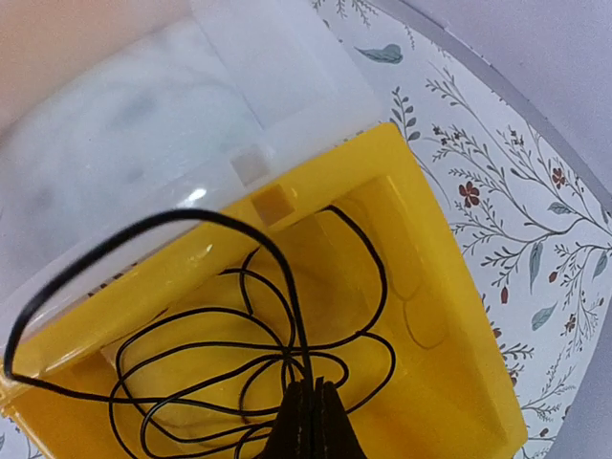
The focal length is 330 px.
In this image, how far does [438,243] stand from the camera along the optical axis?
0.073 meters

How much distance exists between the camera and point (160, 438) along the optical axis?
0.125m

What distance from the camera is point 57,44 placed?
3.88 inches

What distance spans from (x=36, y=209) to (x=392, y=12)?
225 millimetres

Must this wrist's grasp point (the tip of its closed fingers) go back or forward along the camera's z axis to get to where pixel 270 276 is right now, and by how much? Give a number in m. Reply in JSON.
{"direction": "forward", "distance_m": 0.044}

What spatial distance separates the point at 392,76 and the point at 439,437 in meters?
0.172

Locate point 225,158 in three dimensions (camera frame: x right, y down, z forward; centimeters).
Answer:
(-3.6, -3.0, 13.9)

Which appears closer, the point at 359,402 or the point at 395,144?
the point at 395,144

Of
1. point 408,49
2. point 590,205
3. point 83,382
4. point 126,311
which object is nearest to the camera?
point 126,311

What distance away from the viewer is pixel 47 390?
0.311ft

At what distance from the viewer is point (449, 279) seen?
7.4 centimetres

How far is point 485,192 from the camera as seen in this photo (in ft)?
0.552

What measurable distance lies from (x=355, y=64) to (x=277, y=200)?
0.125 metres

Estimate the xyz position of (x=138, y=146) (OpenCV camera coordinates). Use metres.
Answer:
(-0.077, -0.037, 0.132)

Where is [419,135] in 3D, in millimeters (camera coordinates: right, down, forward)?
(59, -49, 161)

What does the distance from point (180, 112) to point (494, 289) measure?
193mm

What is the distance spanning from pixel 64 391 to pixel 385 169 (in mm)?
154

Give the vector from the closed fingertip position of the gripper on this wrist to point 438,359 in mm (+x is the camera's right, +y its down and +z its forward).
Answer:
(43, -8, 4)

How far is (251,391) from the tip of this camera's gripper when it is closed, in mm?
54

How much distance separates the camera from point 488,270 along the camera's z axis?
0.547ft

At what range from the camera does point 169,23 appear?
0.133 m

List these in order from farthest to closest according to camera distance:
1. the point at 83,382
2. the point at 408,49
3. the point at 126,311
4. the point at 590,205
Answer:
the point at 590,205, the point at 408,49, the point at 83,382, the point at 126,311

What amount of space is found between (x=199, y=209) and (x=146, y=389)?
11.3 centimetres

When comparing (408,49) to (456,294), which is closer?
(456,294)

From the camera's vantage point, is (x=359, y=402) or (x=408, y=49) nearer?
(x=359, y=402)

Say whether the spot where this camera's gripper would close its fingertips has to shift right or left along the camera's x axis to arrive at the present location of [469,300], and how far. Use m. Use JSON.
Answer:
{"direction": "right", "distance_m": 0.040}

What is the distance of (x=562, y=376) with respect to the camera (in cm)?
18.1
